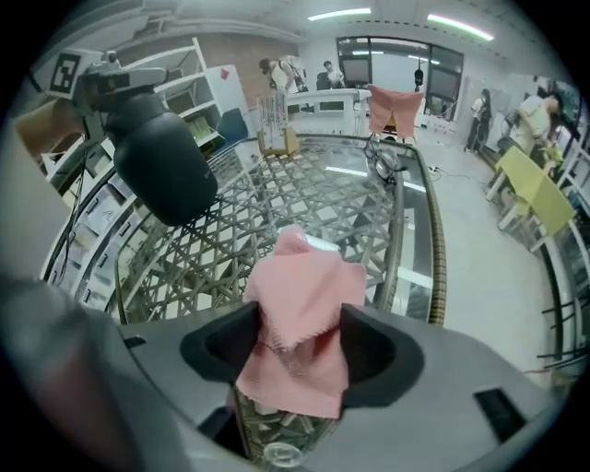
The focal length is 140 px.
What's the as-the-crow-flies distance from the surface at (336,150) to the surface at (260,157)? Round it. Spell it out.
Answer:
twenty-one centimetres
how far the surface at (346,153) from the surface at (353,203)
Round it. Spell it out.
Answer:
eighteen centimetres
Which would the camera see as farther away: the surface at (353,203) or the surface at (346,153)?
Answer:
the surface at (346,153)
